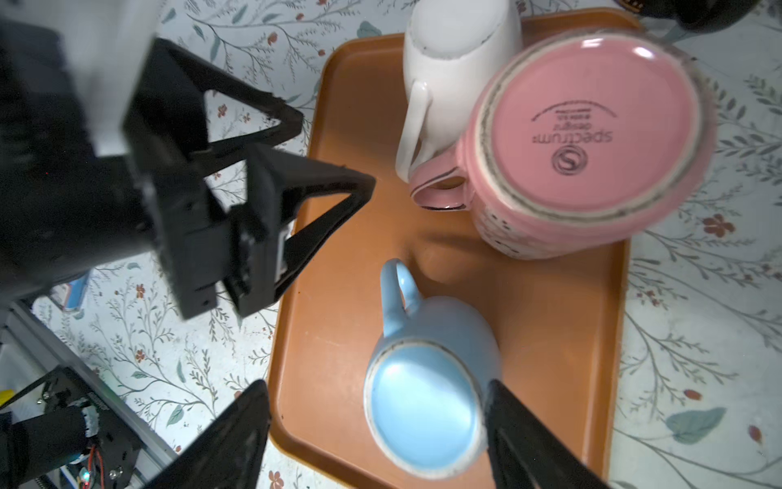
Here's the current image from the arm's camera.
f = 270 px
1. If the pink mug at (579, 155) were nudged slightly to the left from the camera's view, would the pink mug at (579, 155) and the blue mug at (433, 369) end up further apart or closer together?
closer together
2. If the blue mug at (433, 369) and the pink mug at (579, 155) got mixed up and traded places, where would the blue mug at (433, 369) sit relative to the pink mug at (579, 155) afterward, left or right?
right
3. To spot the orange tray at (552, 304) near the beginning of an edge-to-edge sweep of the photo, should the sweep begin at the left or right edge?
right
